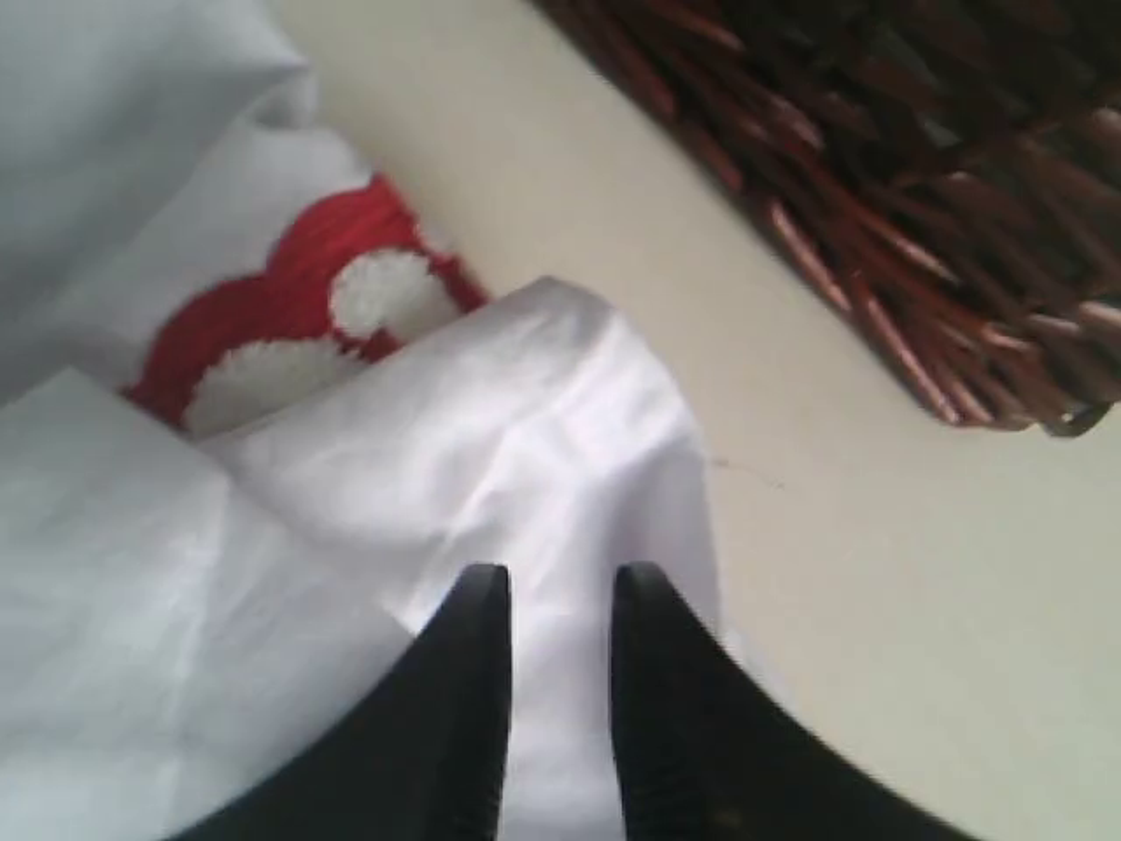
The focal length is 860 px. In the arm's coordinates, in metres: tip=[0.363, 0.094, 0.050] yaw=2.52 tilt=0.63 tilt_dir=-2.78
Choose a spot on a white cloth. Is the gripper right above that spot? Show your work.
White cloth: at (522, 438)
Going straight down, the gripper lands at: (435, 589)
Gap right in the image ≈ 0.007 m
Gap up in the image ≈ 0.030 m
Image right, in the arm's axes = (cos(yaw), sin(yaw)) = (cos(2.52), sin(2.52)) = (-0.813, 0.582)
Image up, in the arm's axes = (-sin(yaw), cos(yaw)) = (-0.582, -0.813)
Move = gap right × image right + gap up × image up = 0.007 × (-0.813, 0.582) + 0.030 × (-0.582, -0.813) = (-0.023, -0.020) m
New position = tip + move = (0.363, 0.094) + (-0.023, -0.020) = (0.340, 0.074) m
Length of the move = √((-0.023)² + (-0.020)²) = 0.030 m
Lined up (within 0.02 m)? 0.030 ≥ 0.02, so no
